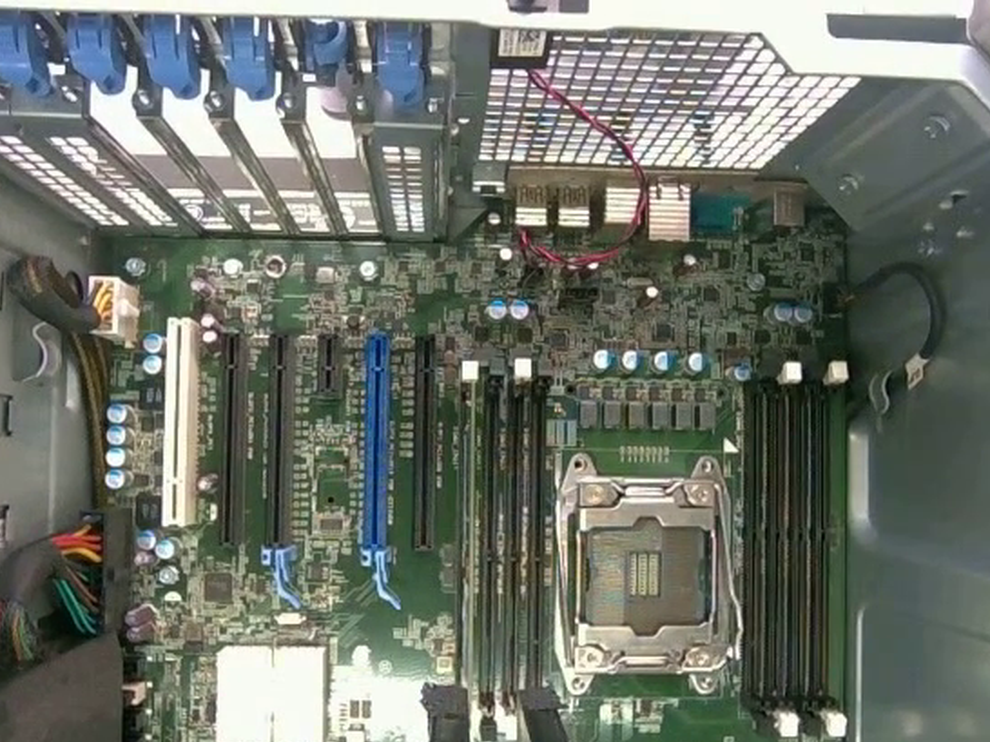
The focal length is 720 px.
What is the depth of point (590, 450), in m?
0.32
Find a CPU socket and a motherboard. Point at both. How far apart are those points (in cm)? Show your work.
CPU socket: pixel (646, 603), depth ≈ 31.2 cm
Motherboard: pixel (485, 470), depth ≈ 31.3 cm
Difference in the image plane ≈ 9.1 cm
Depth difference = 31.3 − 31.2 = 0.1 cm
Distance = √(difference in the image plane² + depth difference²) = √(9.1² + 0.1²) = 9.1 cm
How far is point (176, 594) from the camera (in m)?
0.31
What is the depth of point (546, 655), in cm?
31.1
